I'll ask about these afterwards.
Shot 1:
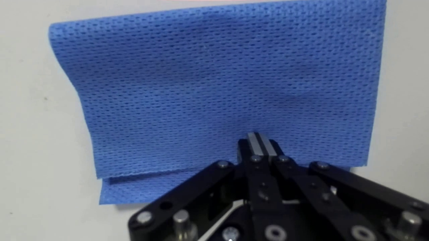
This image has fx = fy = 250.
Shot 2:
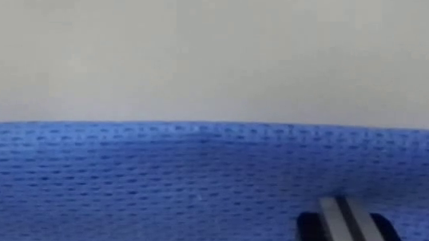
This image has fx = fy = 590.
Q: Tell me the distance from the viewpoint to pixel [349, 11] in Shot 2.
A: 16.3 cm
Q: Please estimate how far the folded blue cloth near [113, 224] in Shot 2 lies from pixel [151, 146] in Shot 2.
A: 2.8 cm
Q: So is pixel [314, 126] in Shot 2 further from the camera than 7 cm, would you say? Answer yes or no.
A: yes
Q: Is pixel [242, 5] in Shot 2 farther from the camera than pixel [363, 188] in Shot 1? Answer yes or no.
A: yes
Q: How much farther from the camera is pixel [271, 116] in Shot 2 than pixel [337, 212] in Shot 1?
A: 8.8 cm
